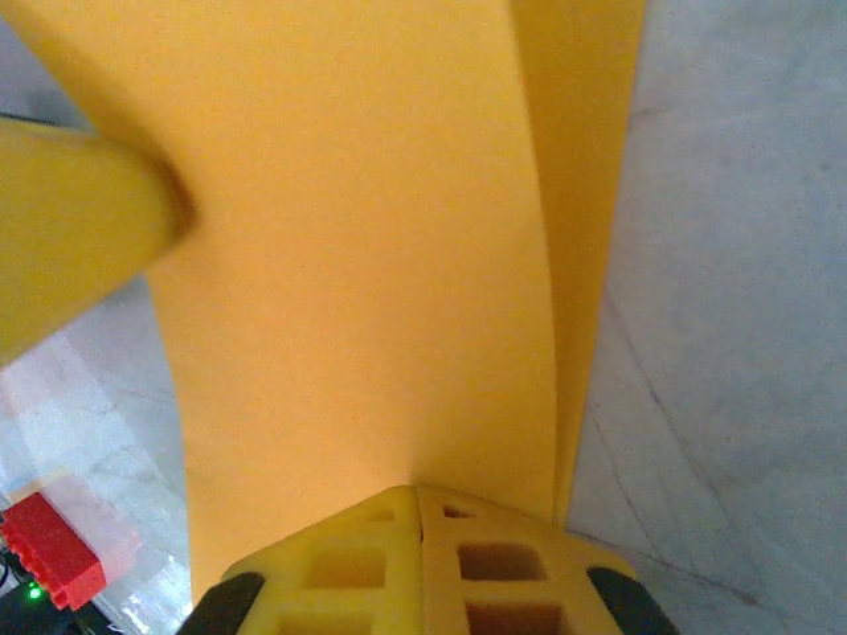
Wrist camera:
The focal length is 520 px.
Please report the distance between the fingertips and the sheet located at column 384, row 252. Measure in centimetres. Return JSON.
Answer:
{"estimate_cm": 5.1}
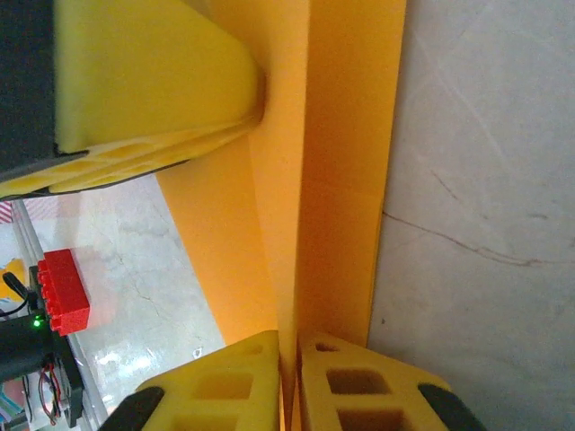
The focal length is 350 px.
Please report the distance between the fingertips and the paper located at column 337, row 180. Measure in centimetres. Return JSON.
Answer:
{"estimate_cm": 4.7}
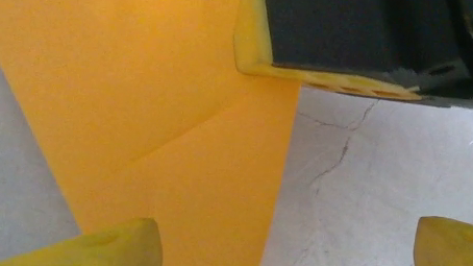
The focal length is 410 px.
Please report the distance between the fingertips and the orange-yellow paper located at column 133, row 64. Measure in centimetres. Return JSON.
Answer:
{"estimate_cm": 9.7}
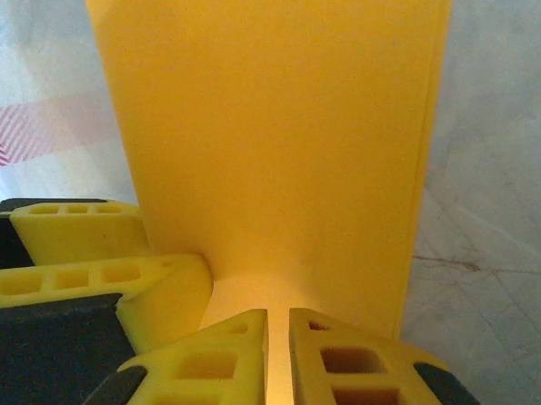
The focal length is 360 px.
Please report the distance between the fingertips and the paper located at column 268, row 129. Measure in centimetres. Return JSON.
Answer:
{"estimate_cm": 5.1}
